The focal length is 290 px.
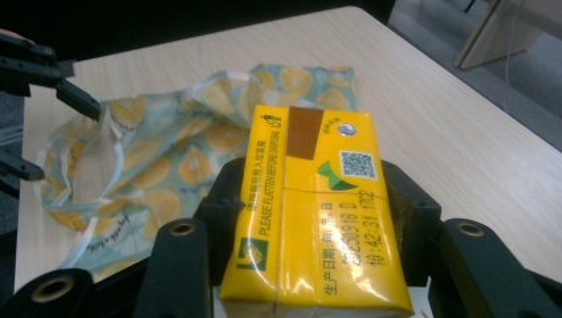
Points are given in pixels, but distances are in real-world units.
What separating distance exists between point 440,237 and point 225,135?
1.050 feet

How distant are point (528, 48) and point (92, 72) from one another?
2.21m

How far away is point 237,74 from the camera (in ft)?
1.05

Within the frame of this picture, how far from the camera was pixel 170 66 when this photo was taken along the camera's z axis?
453 millimetres

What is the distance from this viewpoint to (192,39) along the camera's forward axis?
0.51 metres

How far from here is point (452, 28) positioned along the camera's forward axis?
72.51 inches

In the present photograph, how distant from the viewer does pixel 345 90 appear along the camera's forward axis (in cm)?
39.4

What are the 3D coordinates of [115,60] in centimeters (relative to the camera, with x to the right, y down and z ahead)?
(-26.4, -15.9, 46.0)

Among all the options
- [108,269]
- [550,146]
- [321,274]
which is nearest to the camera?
[321,274]

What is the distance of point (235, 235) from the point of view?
2.86 inches

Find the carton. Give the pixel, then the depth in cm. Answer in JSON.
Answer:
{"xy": [312, 219], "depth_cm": 7.5}

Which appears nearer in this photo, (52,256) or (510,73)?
(52,256)

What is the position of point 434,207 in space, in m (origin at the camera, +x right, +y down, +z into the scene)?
(0.038, 0.012, 0.070)

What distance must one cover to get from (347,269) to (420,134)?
0.37 meters

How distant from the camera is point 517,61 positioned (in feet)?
5.41

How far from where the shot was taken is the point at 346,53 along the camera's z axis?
494mm

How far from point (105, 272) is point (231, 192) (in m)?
0.22

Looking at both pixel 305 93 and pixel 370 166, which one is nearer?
pixel 370 166
